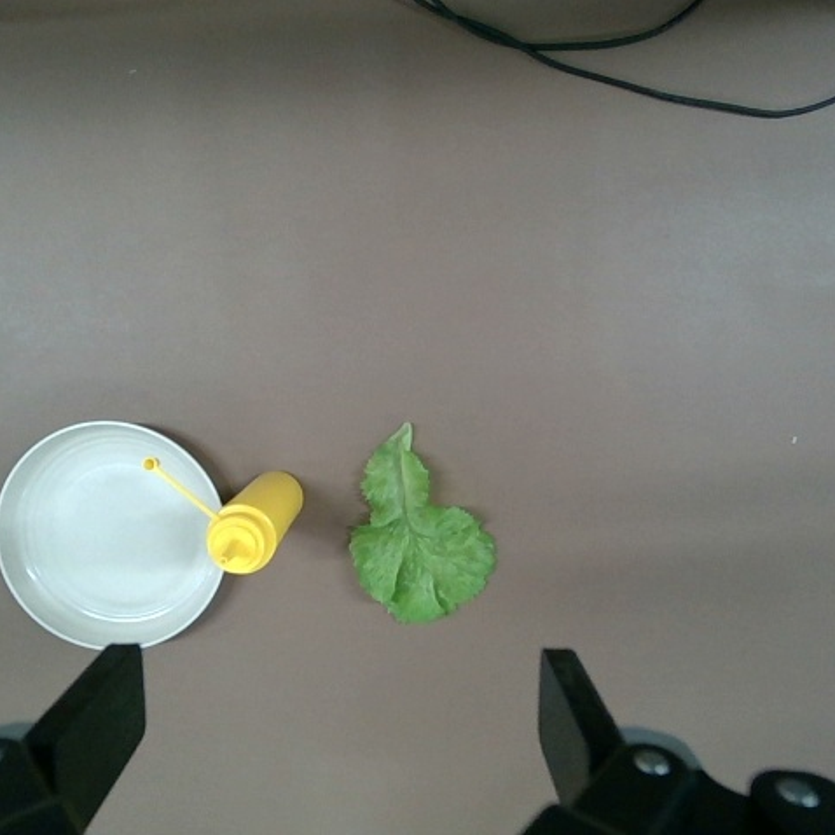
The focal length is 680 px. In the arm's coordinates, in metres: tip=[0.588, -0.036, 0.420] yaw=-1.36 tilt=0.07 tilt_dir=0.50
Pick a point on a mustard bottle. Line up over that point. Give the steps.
Mustard bottle: pixel (254, 521)
Where the gripper would land: (384, 463)
Gap right in the image ~ -0.082 m
Gap up in the image ~ -0.021 m
Image right, in the arm's axes = (cos(yaw), sin(yaw)) = (cos(-1.36), sin(-1.36)) = (0.209, -0.978)
Image up, in the arm's axes = (-sin(yaw), cos(yaw)) = (0.978, 0.209)
Move = gap right * image right + gap up * image up = -0.082 * (0.209, -0.978) + (-0.021) * (0.978, 0.209) = (-0.038, 0.076) m
Goal = tip + move = (0.588, -0.036) + (-0.038, 0.076) = (0.550, 0.040) m
Length of the move = sqrt((-0.038)**2 + 0.076**2) = 0.085 m
Lined up to begin with (within 0.02 m)? 0.085 >= 0.02, so no
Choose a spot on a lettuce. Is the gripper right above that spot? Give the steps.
Lettuce: pixel (420, 542)
Where the gripper would land: (384, 463)
Gap right in the image ~ 0.030 m
Gap up in the image ~ -0.067 m
Image right, in the arm's axes = (cos(yaw), sin(yaw)) = (cos(-1.36), sin(-1.36)) = (0.209, -0.978)
Image up, in the arm's axes = (-sin(yaw), cos(yaw)) = (0.978, 0.209)
Move = gap right * image right + gap up * image up = 0.030 * (0.209, -0.978) + (-0.067) * (0.978, 0.209) = (-0.059, -0.043) m
Goal = tip + move = (0.588, -0.036) + (-0.059, -0.043) = (0.529, -0.079) m
Length of the move = sqrt((-0.059)**2 + (-0.043)**2) = 0.073 m
Lined up (within 0.02 m)? 0.073 >= 0.02, so no
